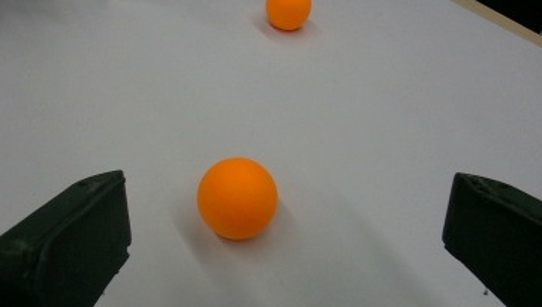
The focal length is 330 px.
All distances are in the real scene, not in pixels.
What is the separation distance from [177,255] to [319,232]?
76mm

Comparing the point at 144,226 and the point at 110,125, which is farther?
the point at 110,125

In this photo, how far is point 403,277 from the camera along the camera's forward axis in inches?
6.71

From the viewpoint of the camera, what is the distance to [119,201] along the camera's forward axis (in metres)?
0.080

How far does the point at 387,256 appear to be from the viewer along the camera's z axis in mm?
176

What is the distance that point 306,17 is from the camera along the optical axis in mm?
287

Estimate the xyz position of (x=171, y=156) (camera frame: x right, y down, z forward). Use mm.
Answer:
(-60, 2, 193)

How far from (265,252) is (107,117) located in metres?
0.131

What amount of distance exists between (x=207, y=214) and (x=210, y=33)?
18.4 cm

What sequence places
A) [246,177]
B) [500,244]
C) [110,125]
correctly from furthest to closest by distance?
[110,125]
[246,177]
[500,244]

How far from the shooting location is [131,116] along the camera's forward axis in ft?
0.681

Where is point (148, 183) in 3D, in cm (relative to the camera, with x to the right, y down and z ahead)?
(-6.8, 1.7, 17.9)

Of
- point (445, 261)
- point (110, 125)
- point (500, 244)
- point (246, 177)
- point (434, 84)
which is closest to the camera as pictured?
point (500, 244)

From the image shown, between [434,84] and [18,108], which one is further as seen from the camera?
[434,84]

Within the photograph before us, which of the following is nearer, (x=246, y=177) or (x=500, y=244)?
(x=500, y=244)

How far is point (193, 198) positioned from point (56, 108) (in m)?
0.110

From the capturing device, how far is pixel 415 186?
20.9 cm

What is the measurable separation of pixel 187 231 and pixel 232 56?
153mm

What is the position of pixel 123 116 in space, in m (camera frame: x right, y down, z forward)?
(-0.095, -0.024, 0.207)

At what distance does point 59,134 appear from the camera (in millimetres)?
190

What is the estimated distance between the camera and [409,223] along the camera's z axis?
0.628 ft

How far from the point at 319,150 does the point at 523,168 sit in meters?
0.148

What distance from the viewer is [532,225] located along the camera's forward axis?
0.224ft
